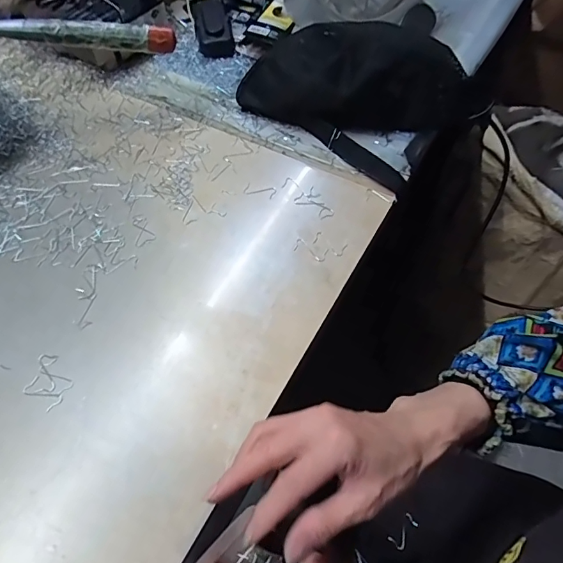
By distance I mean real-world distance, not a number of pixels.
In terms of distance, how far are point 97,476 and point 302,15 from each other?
585 millimetres

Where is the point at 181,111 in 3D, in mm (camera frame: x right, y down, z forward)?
(-129, -219, 566)

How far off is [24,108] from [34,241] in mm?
226

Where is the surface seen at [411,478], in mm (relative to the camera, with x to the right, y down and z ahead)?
(84, 128, 293)

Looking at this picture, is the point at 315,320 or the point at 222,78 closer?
the point at 315,320

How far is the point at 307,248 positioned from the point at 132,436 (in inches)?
9.32

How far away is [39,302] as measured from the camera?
0.424m

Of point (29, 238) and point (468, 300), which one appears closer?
point (29, 238)

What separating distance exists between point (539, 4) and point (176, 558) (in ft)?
3.173

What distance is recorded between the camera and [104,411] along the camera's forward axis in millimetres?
368

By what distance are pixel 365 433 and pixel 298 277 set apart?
0.184 meters

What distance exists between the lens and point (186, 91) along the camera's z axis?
58.6 centimetres

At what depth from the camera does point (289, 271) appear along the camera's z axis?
1.445ft

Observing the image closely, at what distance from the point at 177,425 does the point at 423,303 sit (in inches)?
23.77

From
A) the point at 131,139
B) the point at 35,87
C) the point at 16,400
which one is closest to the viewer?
the point at 16,400

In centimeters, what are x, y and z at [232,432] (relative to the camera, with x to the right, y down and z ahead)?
(-4.0, 12.1, 35.7)

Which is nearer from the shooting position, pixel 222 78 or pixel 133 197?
pixel 133 197

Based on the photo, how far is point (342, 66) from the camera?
1.576 feet

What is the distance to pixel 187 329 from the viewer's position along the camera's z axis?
41.0 cm

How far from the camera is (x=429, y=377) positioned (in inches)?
35.35

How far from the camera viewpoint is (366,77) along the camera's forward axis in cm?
47.7

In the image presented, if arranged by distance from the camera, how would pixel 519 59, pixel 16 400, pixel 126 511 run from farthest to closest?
pixel 519 59
pixel 16 400
pixel 126 511

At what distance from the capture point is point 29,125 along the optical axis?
550 millimetres
